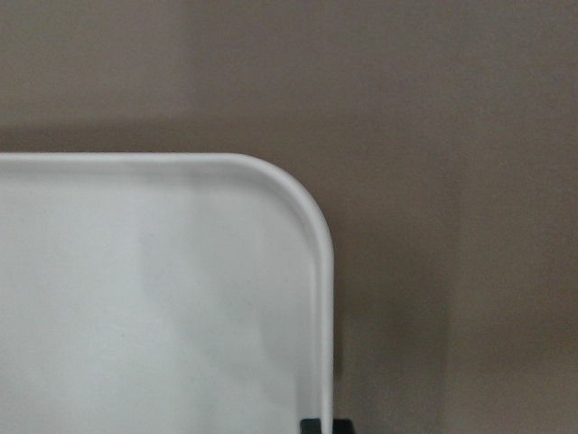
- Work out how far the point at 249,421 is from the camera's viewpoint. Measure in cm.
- ~16.6 centimeters.
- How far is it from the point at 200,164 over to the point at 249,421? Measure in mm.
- ~103 millimeters.
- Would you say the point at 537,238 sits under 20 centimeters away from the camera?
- Yep.
